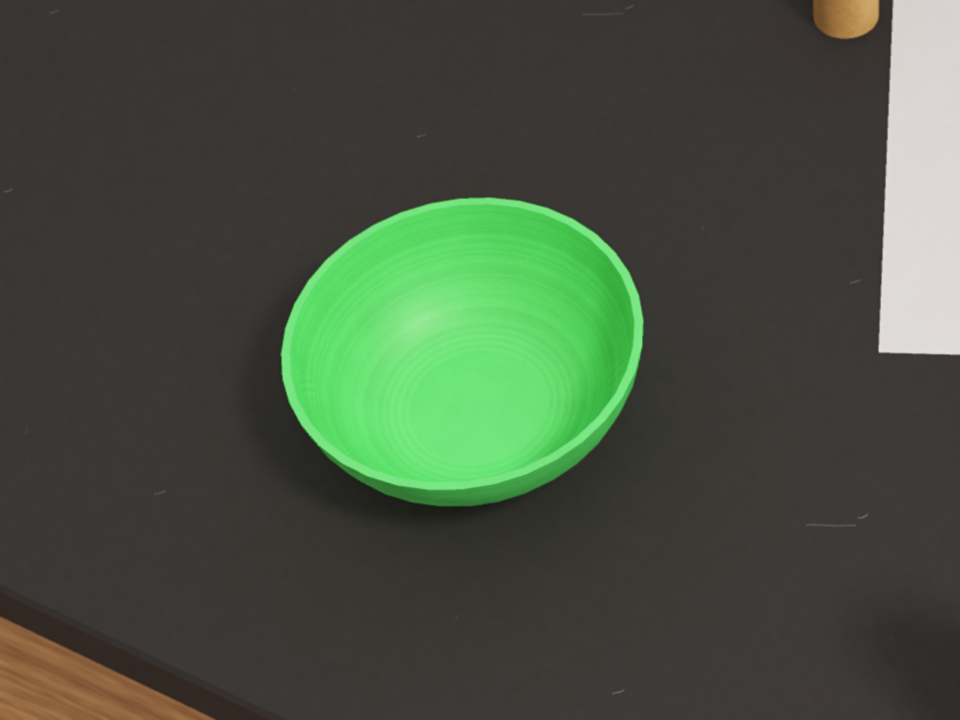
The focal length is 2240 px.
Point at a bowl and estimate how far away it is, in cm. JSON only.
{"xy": [463, 350], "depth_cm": 86.6}
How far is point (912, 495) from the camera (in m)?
0.804
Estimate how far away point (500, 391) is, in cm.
85.2
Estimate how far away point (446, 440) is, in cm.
84.1
